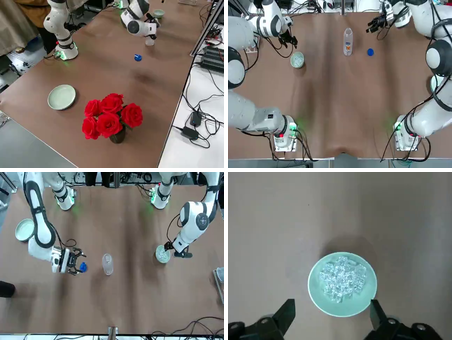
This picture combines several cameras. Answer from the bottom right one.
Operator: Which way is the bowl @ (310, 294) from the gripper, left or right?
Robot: Left
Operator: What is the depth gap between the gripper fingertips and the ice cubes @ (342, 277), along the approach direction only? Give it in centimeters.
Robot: 13.6 centimeters
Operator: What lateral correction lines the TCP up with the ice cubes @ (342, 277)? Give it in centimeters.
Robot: Right: 1.0 centimeters
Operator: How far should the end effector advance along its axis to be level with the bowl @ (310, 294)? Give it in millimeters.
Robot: 107 millimeters
